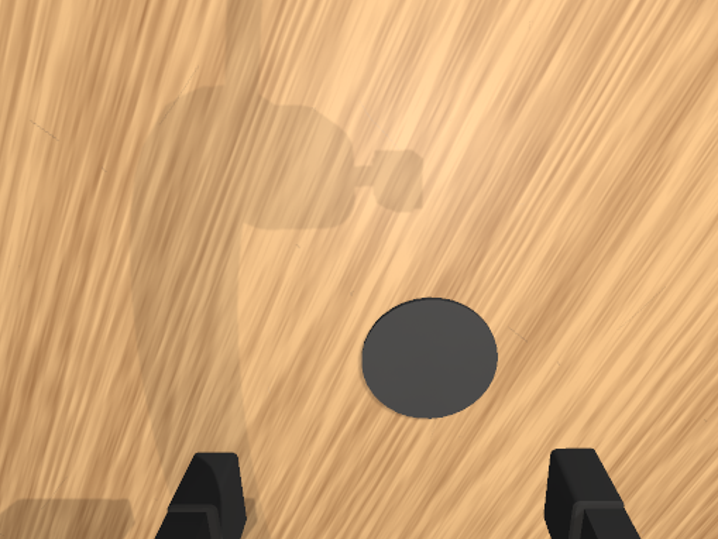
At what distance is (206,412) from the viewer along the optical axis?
376 millimetres

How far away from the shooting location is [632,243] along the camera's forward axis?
322 millimetres

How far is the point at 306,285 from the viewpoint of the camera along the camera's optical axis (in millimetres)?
339

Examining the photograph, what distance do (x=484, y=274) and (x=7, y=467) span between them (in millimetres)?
368

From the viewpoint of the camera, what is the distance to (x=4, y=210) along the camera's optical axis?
12.93 inches

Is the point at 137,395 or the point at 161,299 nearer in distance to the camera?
the point at 161,299

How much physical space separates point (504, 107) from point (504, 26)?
4.2 cm

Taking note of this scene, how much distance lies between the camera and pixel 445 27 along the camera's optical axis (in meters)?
0.283

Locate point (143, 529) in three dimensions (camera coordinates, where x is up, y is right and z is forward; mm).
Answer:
(-200, -165, 417)

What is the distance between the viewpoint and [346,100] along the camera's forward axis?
299mm

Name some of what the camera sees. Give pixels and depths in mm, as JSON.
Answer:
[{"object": "coaster", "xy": [429, 357], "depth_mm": 351}]

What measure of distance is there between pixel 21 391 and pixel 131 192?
169mm

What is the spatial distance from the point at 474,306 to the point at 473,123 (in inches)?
4.51

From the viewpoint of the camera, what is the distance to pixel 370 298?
34.1cm

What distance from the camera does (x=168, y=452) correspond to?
390mm

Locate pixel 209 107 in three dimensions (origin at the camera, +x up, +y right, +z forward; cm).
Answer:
(9.0, -8.3, 30.3)
